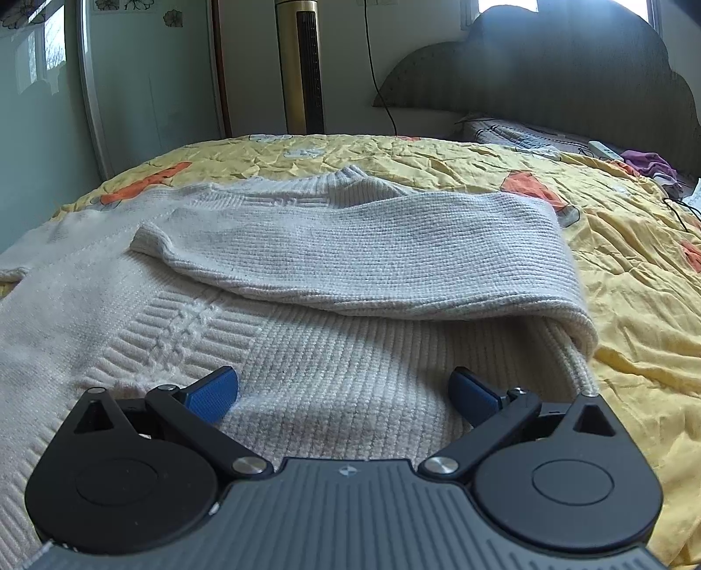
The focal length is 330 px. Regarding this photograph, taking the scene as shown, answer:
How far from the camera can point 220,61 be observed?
121.5 cm

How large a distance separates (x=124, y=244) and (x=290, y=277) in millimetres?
199

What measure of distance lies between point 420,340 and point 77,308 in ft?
0.816

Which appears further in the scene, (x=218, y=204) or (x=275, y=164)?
(x=275, y=164)

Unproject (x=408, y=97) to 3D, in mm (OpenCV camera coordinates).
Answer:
(267, -839, 1203)

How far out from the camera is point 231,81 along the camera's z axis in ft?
4.258

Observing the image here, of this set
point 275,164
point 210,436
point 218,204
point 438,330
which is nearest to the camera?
point 210,436

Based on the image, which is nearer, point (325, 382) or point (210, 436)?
point (210, 436)

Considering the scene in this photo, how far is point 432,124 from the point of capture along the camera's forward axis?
1251 mm

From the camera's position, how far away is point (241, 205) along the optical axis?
32.3 cm

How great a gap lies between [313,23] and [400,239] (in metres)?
0.973

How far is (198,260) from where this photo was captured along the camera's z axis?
21.3cm

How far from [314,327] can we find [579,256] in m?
0.242

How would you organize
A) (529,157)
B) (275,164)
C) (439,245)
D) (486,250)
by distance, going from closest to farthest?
(486,250) → (439,245) → (275,164) → (529,157)

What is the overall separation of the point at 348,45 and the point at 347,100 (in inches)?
10.07

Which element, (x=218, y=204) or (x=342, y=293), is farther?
(x=218, y=204)

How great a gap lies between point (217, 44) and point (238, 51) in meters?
0.123

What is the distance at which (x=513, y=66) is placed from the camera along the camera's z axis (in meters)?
1.012

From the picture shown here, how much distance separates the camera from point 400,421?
4.95 inches

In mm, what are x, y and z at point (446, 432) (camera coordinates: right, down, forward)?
(41, 57, 121)

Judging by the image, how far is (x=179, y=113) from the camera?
109.0 centimetres

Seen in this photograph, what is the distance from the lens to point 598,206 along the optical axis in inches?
13.74

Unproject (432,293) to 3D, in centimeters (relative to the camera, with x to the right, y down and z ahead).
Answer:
(4.7, 0.0, 17.3)
